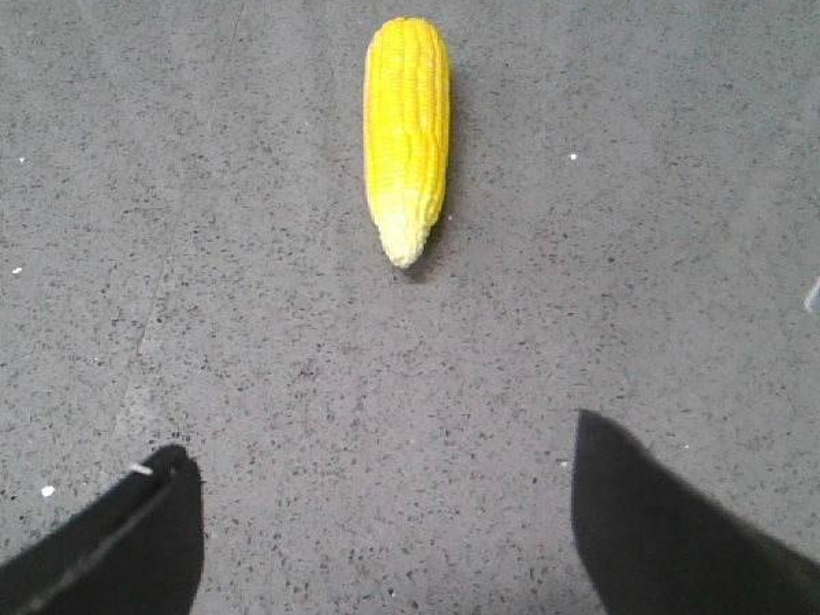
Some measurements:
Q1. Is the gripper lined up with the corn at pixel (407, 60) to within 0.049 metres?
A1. nope

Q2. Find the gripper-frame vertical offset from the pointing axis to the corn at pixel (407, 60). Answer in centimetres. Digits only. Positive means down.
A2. -6.6

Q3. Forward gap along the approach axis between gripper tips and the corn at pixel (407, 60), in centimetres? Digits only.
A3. 31.3

